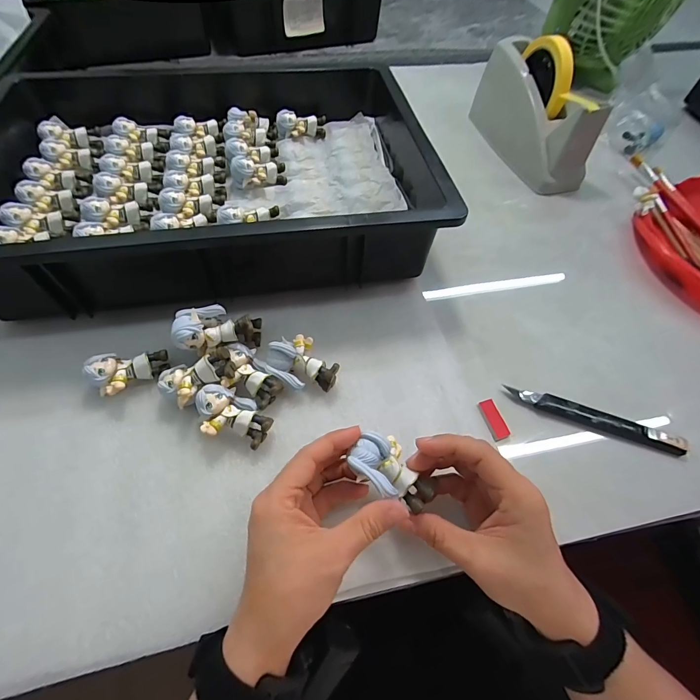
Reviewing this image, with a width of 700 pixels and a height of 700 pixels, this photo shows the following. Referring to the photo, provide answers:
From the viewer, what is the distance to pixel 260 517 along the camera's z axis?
21.5cm

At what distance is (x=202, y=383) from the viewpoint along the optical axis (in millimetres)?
294

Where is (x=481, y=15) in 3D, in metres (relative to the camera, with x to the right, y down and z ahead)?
(0.292, -0.744, 0.813)

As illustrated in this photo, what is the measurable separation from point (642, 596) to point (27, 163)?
835 mm

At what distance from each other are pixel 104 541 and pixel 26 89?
1.610 feet

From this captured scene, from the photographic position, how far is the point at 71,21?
0.55m

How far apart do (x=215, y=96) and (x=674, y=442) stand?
639 millimetres

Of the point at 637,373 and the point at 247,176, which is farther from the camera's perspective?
the point at 247,176

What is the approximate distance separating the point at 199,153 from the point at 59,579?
1.400 feet

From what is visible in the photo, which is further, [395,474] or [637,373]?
[637,373]

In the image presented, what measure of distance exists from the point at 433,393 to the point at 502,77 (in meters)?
0.48

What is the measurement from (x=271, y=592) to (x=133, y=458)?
0.524 ft

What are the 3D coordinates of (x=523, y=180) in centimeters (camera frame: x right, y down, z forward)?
(23.8, -23.3, 50.4)

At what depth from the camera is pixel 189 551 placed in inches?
9.95

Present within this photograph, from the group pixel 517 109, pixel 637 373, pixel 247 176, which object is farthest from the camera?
pixel 517 109

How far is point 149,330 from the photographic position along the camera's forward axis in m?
0.36

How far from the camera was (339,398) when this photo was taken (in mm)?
319

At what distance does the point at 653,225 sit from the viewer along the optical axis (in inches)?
16.88

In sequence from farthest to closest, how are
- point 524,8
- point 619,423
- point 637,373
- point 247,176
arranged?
point 524,8, point 247,176, point 637,373, point 619,423

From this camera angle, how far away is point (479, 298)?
1.277 feet

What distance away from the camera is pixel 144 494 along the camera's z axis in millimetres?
270

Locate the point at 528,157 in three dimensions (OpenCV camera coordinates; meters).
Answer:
(0.239, -0.257, 0.490)

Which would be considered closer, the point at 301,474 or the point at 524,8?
the point at 301,474
